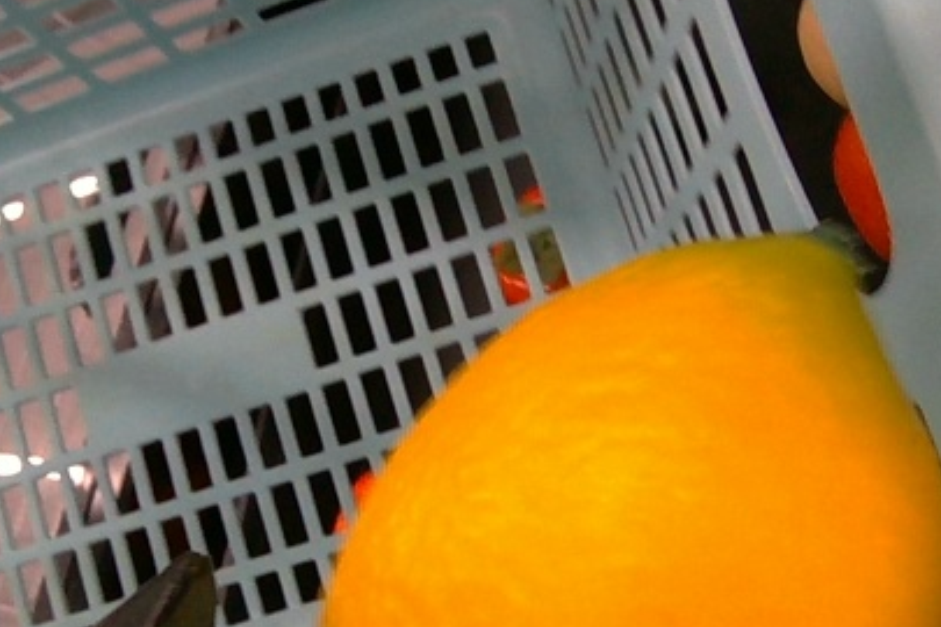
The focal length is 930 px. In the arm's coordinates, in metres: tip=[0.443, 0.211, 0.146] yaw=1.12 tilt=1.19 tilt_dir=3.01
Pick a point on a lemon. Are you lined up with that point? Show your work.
Lemon: at (640, 579)
Where the gripper would land if lowered straight down: (560, 590)
Gap right in the picture: about 0.019 m
Gap up in the picture: about -0.007 m
Picture right, in the arm's axes = (cos(yaw), sin(yaw)) = (cos(1.12), sin(1.12)) = (0.436, 0.900)
Picture up, in the arm's axes = (-sin(yaw), cos(yaw)) = (-0.900, 0.436)
Move = gap right * picture right + gap up * picture up = 0.019 * (0.436, 0.900) + (-0.007) * (-0.900, 0.436) = (0.015, 0.014) m
Goal = tip + move = (0.443, 0.211) + (0.015, 0.014) = (0.458, 0.225) m
Distance to move = sqrt(0.015^2 + 0.014^2) = 0.021 m
Lined up (within 0.02 m)? 0.021 >= 0.02, so no
